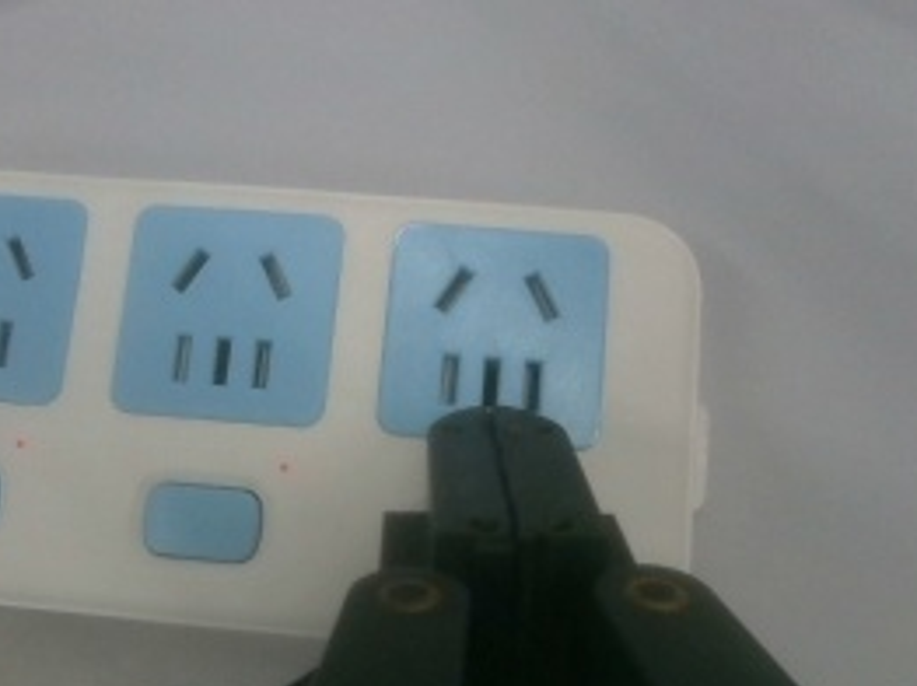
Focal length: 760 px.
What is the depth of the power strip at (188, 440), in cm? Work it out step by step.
Physical size ≈ 6.8 cm
Edge pixels: (177, 617), (206, 187)
Size in the image = √((206 - 177)² + (617 - 187)²) = 431 px
Distance from the camera = focal length · physical size / size in the image = 760 · 6.8 / 431 = 12.0 cm
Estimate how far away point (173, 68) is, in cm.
15.9
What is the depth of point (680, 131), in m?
0.15
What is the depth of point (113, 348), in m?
0.12
